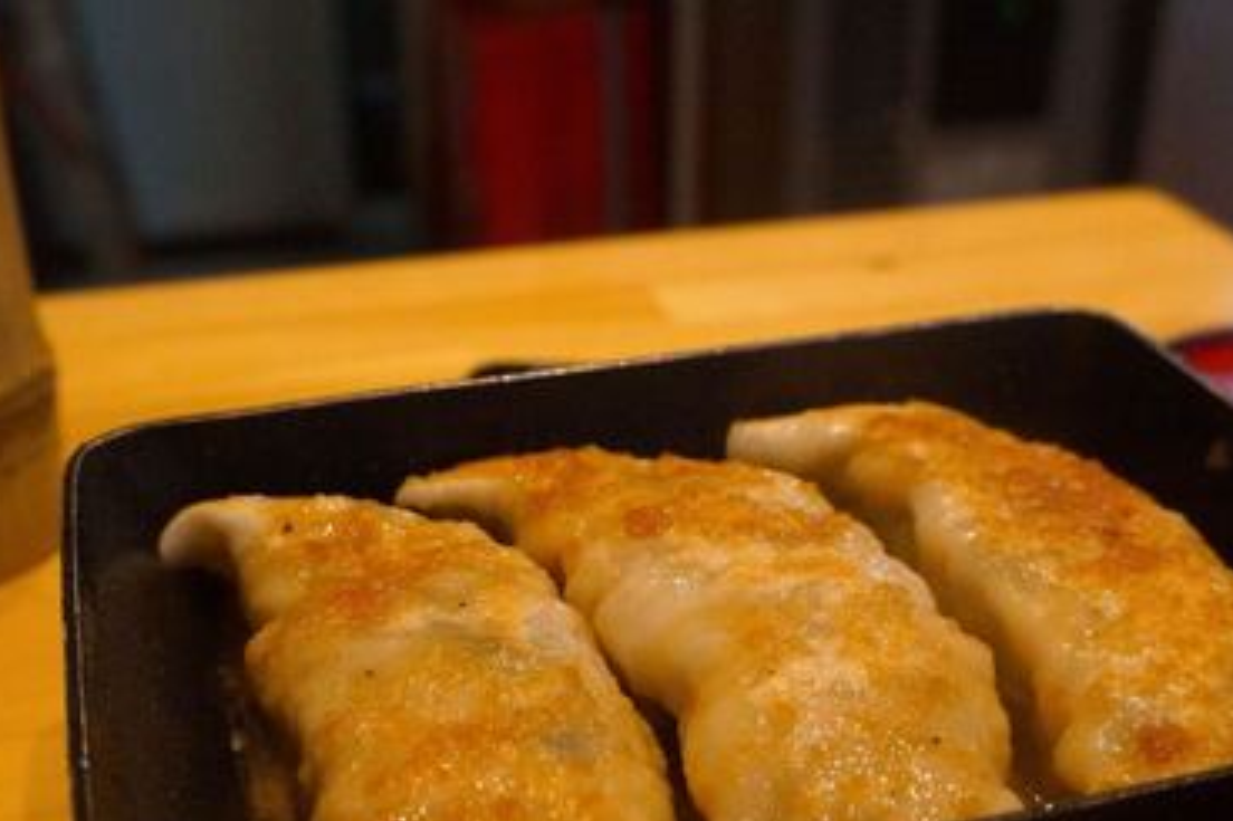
### I want to know how far the grilled gyoza dumpling at (762, 645) is from the camera.
Options: 210 mm | 695 mm | 466 mm | 313 mm
313 mm

### Measure how far pixel (457, 444) and the grilled gyoza dumpling at (762, 645) are from each other.
Options: 153 mm | 81 mm | 43 mm
81 mm

### What distance separates pixel (869, 655) from the camera?
Options: 1325 mm | 150 mm | 310 mm | 641 mm
310 mm

### how far is pixel (869, 655) from pixel (675, 601) in real life
Options: 32 mm | 7 mm | 11 mm | 19 mm
32 mm

### Can you tell how far pixel (1137, 363) is from the camera?
Options: 1079 mm | 375 mm | 758 mm | 533 mm
375 mm

### Along the viewing direction, how far away is pixel (675, 601)?
Options: 614 mm | 327 mm
327 mm

### What's the z-distance of pixel (457, 444) from the camera?
Options: 82 mm | 785 mm | 174 mm | 369 mm
369 mm

